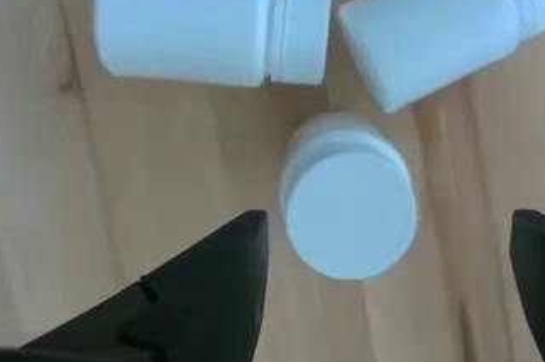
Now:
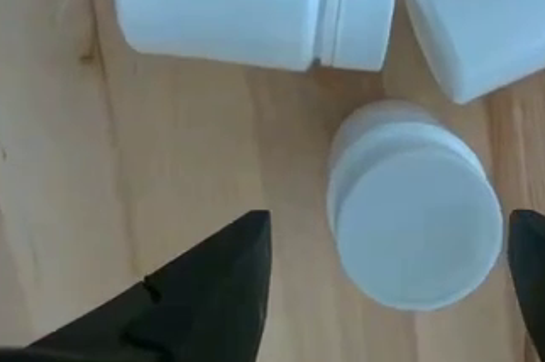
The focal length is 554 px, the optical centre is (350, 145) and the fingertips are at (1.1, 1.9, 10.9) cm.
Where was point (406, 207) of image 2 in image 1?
[343, 196]
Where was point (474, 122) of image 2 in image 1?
[406, 126]
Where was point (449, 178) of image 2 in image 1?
[378, 173]
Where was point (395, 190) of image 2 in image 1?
[333, 183]
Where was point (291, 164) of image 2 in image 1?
[250, 167]
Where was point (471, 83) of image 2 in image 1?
[397, 96]
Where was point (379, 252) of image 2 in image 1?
[323, 232]
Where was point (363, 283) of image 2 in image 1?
[311, 261]
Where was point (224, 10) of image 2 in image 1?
[188, 40]
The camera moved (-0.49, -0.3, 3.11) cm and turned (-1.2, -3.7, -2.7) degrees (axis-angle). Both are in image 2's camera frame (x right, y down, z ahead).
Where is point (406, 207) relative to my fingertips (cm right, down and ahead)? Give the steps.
Match in image 1: (343, 196)
Lens distortion: small
Corrected for the turn = (343, 196) rotated by (1.2, 3.7, 2.7) degrees = (377, 185)
Parallax in x = 377 - 406 = -29 px
Pixels from centre = 377 - 350 = 27 px
Depth = (focal length * move right - pixels from centre * move ahead) / parallax = (554 * (-0.49) - 27 * 3.11) / (-29) = (-271.46 - 83.97) / (-29) = -355.43 / (-29) = 12.3 cm
Right of the camera = (x - centre x) * depth / focal length = (406 - 350) * 12.3 / 554 = 1.2 cm
Down from the camera = (y - centre y) * depth / focal length = (207 - 145) * 12.3 / 554 = 1.4 cm
From the fingertips = (right, down, depth) - fingertips = (1.2, 1.4, 12.3) - (1.1, 1.9, 10.9) = (0.1, -0.5, 1.4) cm
Is that point where the fingertips would close? maybe
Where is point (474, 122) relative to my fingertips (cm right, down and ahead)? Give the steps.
Match in image 1: (406, 126)
Lens distortion: small
Corrected for the turn = (406, 126) rotated by (1.2, 3.7, 2.7) degrees = (444, 118)
Parallax in x = 444 - 474 = -30 px
Pixels from centre = 444 - 350 = 94 px
Depth = (focal length * move right - pixels from centre * move ahead) / parallax = (554 * (-0.49) - 94 * 3.11) / (-30) = (-271.46 - 292.34) / (-30) = -563.8 / (-30) = 18.8 cm
Right of the camera = (x - centre x) * depth / focal length = (474 - 350) * 18.8 / 554 = 4.2 cm
Down from the camera = (y - centre y) * depth / focal length = (122 - 145) * 18.8 / 554 = -0.8 cm
From the fingertips = (right, down, depth) - fingertips = (4.2, -0.8, 18.8) - (1.1, 1.9, 10.9) = (3.1, -2.7, 7.9) cm
Is that point where the fingertips would close? no
